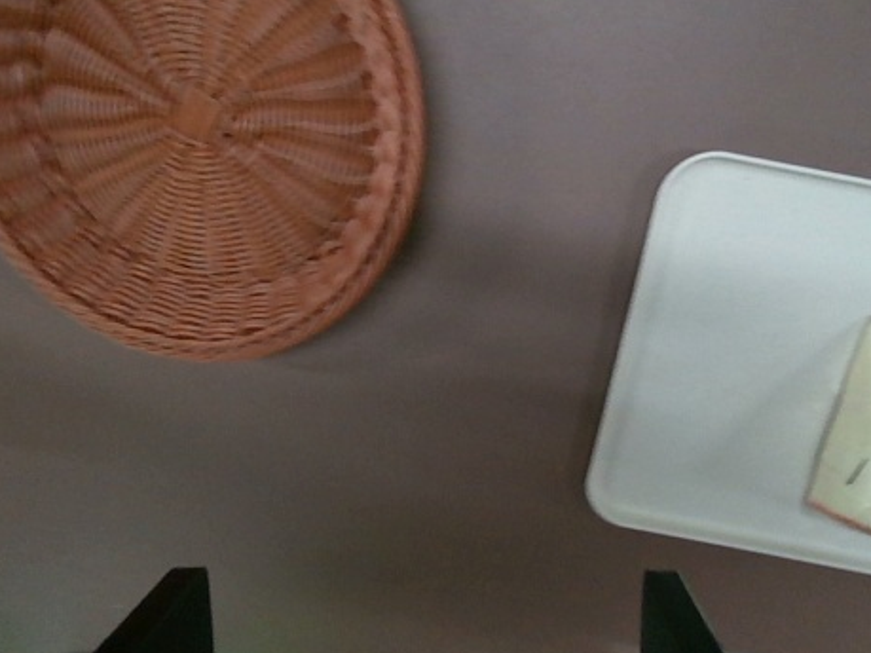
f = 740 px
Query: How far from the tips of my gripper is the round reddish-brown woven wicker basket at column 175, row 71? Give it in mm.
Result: The Euclidean distance from the gripper fingertips to the round reddish-brown woven wicker basket is 400 mm.
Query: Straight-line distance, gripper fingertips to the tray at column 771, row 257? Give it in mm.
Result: The distance separating the tray at column 771, row 257 from the fingertips is 368 mm.
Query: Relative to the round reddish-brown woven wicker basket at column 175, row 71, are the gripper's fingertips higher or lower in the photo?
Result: In the photo, the gripper's fingertips appear lower than the round reddish-brown woven wicker basket at column 175, row 71.
